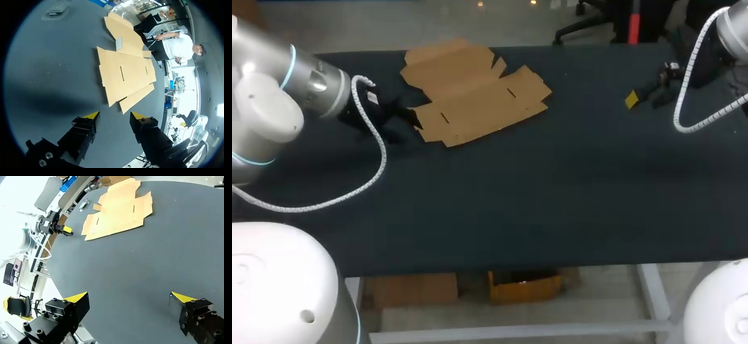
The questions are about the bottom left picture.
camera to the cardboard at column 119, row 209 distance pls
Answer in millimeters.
That's 453 mm.
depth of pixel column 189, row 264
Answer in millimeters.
223 mm or so.
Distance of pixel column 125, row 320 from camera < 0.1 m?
No
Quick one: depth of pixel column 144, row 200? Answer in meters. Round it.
Maybe 0.39 m.
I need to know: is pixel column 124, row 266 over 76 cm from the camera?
No
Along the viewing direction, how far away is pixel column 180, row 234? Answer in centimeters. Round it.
Roughly 26 cm from the viewpoint.
